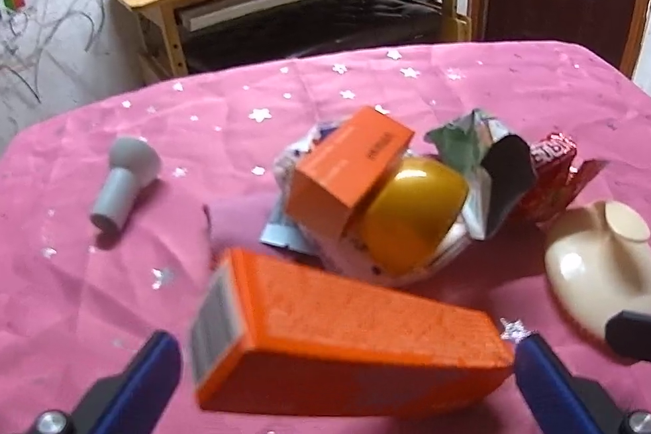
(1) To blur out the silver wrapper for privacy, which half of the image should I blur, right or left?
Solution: right
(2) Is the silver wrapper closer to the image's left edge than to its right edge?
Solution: no
